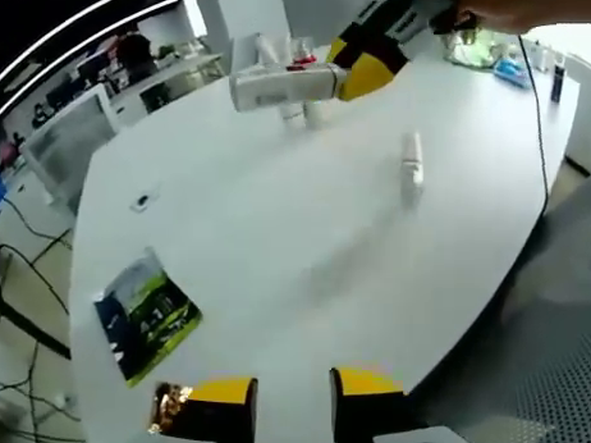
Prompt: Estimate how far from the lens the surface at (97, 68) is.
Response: About 3.051m from the camera.

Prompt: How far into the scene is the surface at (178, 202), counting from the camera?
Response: 0.400m, roughly.

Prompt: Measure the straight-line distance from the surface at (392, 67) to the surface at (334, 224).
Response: About 0.179m.

